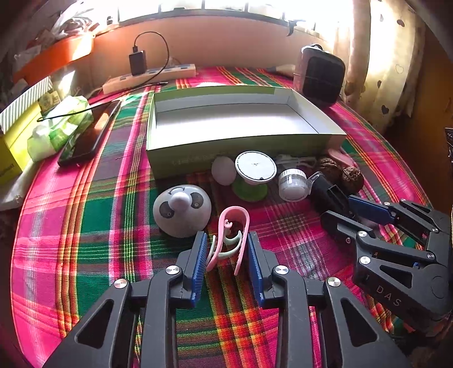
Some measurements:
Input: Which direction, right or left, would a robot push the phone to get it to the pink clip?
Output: right
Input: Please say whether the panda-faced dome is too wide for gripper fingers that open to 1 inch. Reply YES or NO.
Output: YES
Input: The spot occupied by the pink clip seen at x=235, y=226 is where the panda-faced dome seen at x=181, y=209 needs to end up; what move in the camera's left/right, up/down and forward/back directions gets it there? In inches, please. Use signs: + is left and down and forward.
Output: -1.5, +0.5, +0.4
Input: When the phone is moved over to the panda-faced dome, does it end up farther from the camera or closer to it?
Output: closer
